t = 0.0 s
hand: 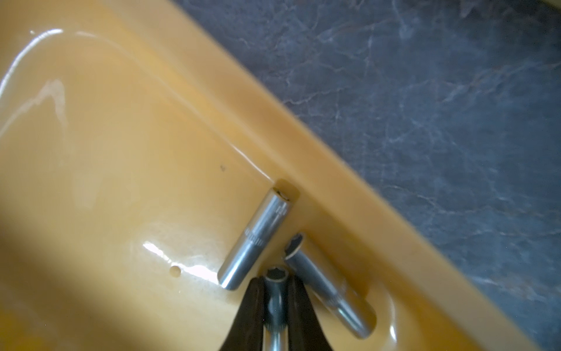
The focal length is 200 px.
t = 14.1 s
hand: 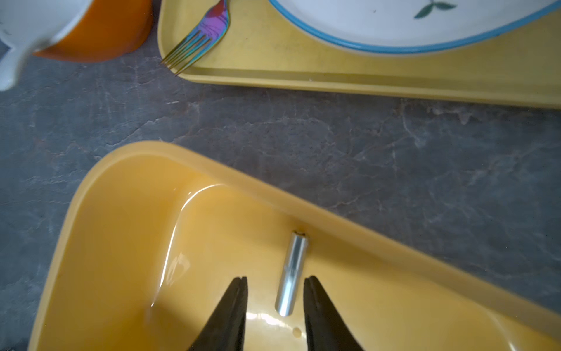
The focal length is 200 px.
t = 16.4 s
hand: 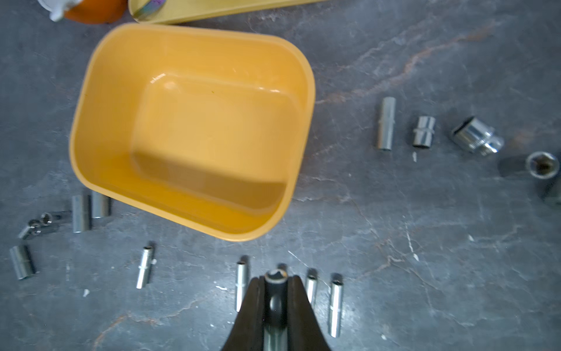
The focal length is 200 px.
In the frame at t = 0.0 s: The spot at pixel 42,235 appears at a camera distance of 9.7 centimetres.
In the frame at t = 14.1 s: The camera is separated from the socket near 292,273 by 12.0 centimetres.
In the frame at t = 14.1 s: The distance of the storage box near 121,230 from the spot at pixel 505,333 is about 21.3 centimetres.
